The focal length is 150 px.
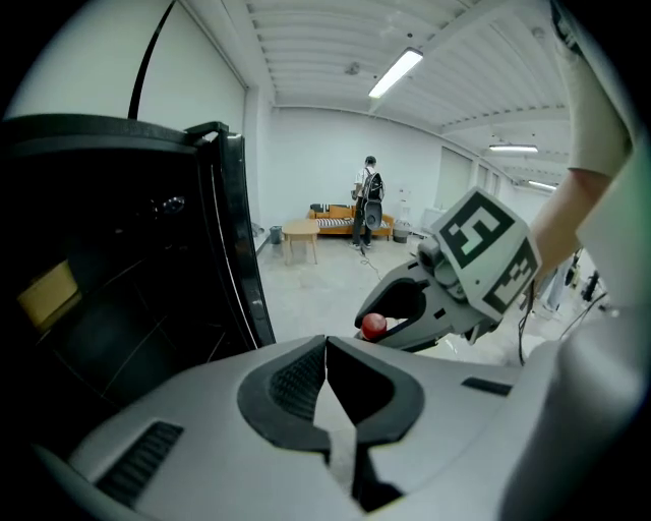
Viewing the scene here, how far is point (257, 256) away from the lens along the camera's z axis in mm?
2337

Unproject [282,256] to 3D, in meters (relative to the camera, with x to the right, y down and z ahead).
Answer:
(-0.669, -0.058, 2.373)

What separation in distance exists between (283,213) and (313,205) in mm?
720

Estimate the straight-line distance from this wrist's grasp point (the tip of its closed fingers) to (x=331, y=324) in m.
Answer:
1.212

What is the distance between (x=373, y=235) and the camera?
3677mm

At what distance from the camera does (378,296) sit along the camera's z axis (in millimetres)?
189

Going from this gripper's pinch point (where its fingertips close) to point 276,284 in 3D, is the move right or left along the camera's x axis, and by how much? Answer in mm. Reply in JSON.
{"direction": "left", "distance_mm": 564}

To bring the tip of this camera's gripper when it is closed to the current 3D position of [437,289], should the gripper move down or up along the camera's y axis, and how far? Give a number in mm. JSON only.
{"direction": "up", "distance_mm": 25}

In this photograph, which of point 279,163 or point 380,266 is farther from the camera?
point 279,163

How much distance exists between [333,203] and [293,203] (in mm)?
906

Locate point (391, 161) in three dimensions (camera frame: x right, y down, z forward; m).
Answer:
(1.582, -2.374, 3.131)

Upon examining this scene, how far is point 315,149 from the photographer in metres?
2.850

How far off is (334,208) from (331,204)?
0.539ft

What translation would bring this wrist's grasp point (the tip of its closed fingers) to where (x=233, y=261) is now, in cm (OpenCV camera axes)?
(-18.7, -5.3, 16.7)

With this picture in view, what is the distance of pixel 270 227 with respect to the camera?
3015mm

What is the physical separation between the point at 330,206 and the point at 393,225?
1492mm

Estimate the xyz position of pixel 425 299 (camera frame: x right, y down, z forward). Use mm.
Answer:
(102, 40, 137)

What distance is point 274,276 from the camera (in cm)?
186.2

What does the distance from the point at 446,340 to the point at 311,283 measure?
1.450m

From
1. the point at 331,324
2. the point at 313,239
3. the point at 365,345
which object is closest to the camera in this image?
the point at 365,345

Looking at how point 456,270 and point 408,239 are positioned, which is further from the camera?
point 408,239

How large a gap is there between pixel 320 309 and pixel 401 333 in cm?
130.0

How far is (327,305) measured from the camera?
1430mm

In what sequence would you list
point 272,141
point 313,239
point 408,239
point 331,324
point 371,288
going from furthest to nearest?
point 408,239 → point 272,141 → point 313,239 → point 371,288 → point 331,324

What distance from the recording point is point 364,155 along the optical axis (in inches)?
118.99

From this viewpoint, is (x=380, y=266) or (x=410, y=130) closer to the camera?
(x=380, y=266)

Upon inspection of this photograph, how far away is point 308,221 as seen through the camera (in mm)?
2627
